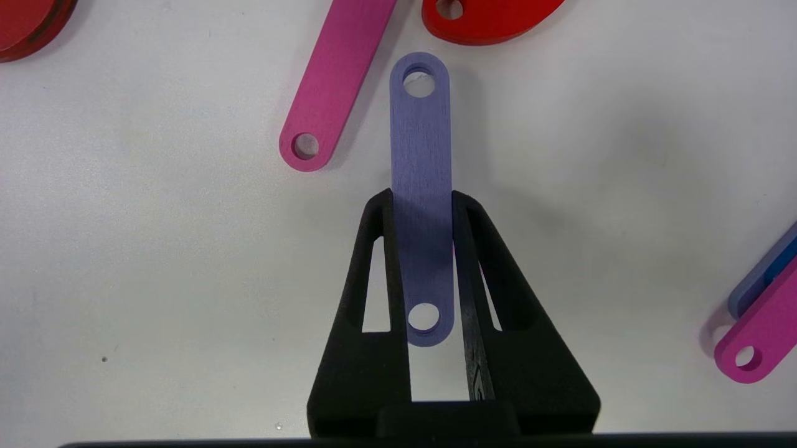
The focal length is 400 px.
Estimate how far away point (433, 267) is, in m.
0.12
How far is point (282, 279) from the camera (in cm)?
14.5
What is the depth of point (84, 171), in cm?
13.8
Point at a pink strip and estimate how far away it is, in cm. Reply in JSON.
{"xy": [336, 81], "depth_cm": 12.9}
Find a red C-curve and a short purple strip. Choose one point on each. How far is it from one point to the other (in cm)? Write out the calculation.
Red C-curve: pixel (485, 19), depth ≈ 12.9 cm
Short purple strip: pixel (420, 187), depth ≈ 11.7 cm
Offset across the image ≈ 5.9 cm
Depth offset = 12.9 − 11.7 = 1.2 cm
Straight-line distance = √(offset across the image² + depth offset²) = √(5.9² + 1.2²) = 6.0 cm
